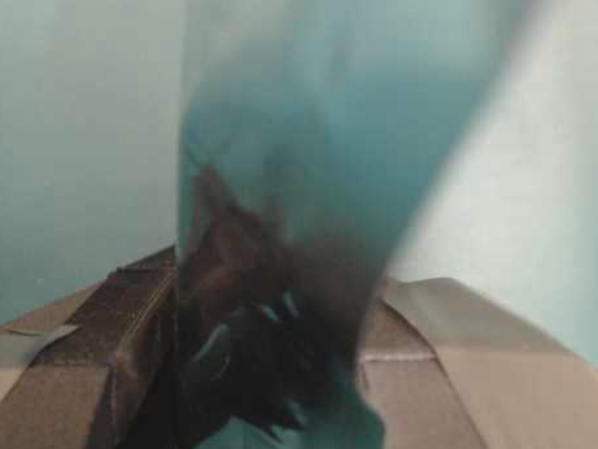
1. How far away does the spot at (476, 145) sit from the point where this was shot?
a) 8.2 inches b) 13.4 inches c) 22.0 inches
a)
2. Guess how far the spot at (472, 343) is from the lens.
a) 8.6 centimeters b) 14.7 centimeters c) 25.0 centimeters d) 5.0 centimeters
a)
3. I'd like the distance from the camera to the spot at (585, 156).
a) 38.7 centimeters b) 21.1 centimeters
b)
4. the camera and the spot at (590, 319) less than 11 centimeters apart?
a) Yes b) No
b)
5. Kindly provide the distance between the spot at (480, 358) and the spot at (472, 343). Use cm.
0.3 centimeters
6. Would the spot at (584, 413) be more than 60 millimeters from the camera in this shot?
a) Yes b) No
a)
